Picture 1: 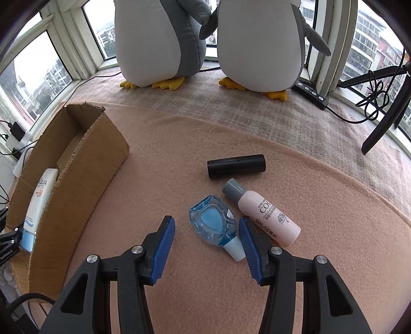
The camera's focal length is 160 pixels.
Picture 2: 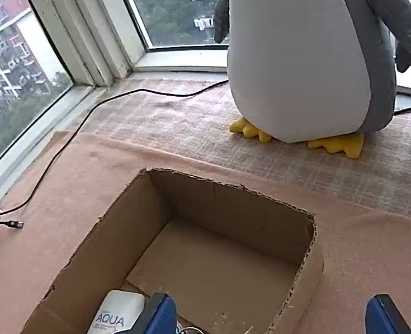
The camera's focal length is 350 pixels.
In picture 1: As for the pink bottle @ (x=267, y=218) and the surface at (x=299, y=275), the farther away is the pink bottle @ (x=267, y=218).
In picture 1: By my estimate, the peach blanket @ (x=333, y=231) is 10.9 cm from the camera.
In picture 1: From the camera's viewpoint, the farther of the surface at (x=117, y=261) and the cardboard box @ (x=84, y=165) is the cardboard box @ (x=84, y=165).
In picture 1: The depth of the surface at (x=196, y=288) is 10.7 cm.
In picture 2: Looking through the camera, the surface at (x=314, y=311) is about 22.1 cm away.
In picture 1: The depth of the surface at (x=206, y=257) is 11.8 cm.
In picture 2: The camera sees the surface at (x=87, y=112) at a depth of 59.6 cm.
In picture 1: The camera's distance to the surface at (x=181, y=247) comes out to 12.3 cm.
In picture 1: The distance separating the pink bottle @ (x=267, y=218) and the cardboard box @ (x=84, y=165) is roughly 16.0 cm.
